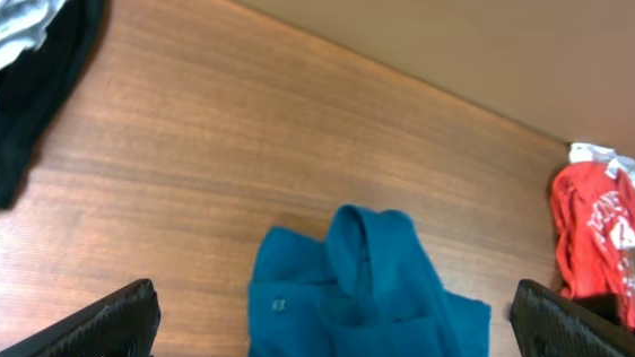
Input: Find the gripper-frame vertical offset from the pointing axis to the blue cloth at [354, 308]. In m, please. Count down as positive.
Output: 0.207
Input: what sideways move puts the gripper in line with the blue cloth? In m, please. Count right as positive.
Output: 0.015
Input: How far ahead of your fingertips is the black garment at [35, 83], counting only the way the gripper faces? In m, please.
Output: 0.228
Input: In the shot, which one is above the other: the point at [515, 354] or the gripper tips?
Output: the gripper tips
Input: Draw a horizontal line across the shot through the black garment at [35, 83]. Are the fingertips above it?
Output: no
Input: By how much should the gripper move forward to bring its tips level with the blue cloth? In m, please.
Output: 0.188
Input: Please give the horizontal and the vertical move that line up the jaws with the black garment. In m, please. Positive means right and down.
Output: [-0.250, -0.004]
